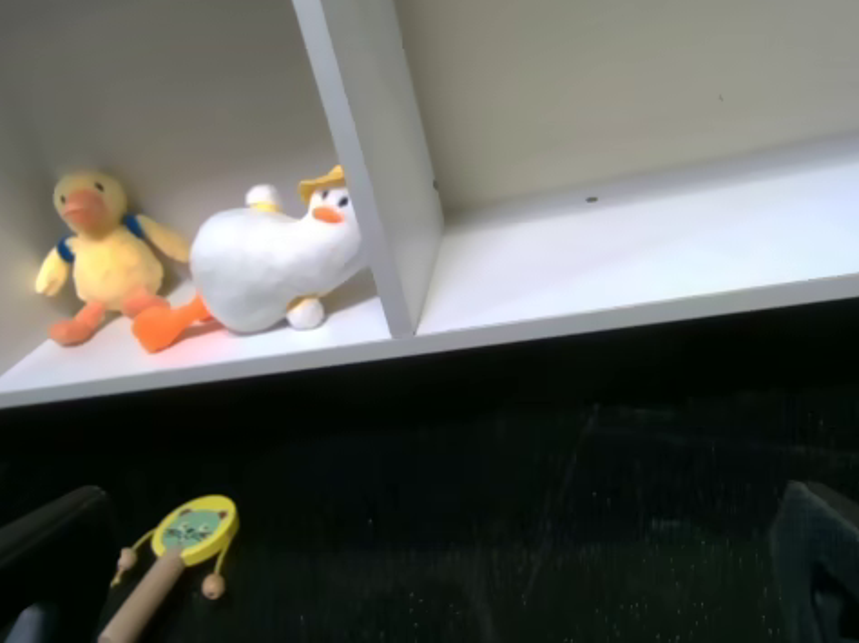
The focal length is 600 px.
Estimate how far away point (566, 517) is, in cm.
29.9
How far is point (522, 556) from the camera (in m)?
0.286
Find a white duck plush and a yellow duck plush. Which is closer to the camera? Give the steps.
White duck plush: at (270, 261), depth: about 34.4 cm
Yellow duck plush: at (106, 254), depth: about 45.0 cm
Compare the depths: 34.4 < 45.0
Answer: white duck plush
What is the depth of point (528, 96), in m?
0.435
